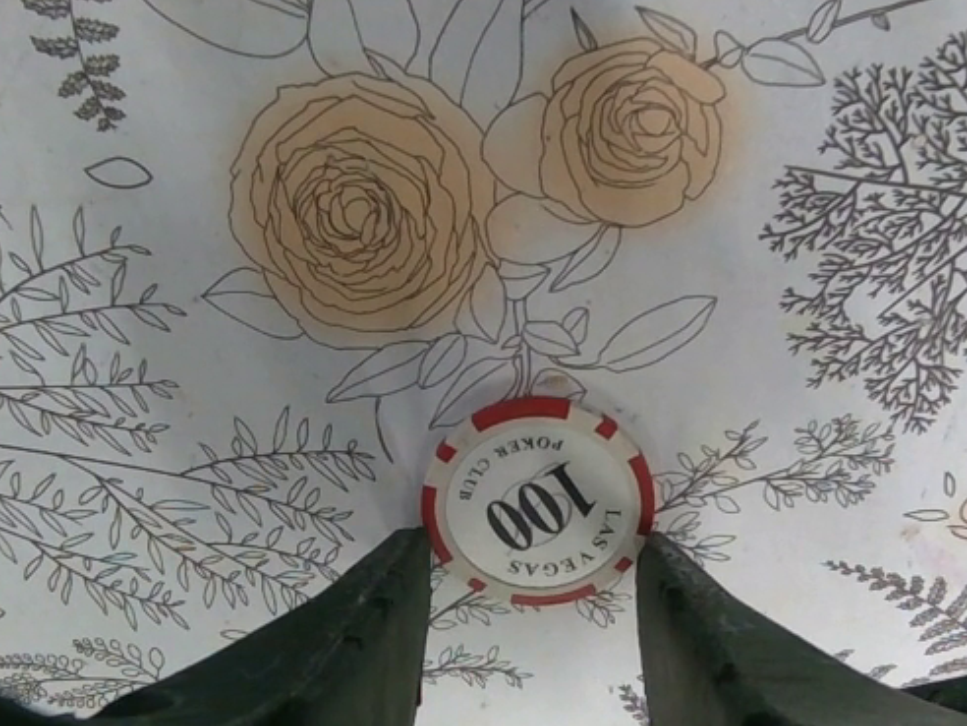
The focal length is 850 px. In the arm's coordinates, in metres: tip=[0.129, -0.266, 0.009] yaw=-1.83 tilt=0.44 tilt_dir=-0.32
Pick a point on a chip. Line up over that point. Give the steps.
Chip: at (539, 479)
Spot straight below the gripper: (528, 543)
Error right in the image ≈ 0.002 m
Error up in the image ≈ 0.013 m
Image right, in the arm's axes = (cos(yaw), sin(yaw)) = (cos(-1.83), sin(-1.83)) = (-0.256, -0.967)
Image up, in the arm's axes = (-sin(yaw), cos(yaw)) = (0.967, -0.256)
Move = error right · image right + error up · image up = 0.002 · (-0.256, -0.967) + 0.013 · (0.967, -0.256) = (0.012, -0.005) m
Target = tip + move = (0.129, -0.266) + (0.012, -0.005) = (0.141, -0.271) m
Length of the move = √(0.012² + (-0.005)²) = 0.013 m
Already lined up (within 0.02 m)? 0.013 < 0.02, so yes
